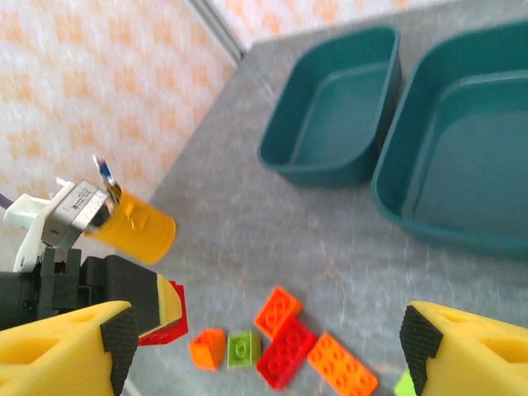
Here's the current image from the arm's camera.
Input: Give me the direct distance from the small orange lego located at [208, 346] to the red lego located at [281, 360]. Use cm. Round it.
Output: roughly 9 cm
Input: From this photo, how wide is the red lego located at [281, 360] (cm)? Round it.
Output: Best guess: 4 cm.
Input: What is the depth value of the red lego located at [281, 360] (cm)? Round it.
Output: Maybe 32 cm.
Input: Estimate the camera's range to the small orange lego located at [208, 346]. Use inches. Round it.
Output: Roughly 14 in.
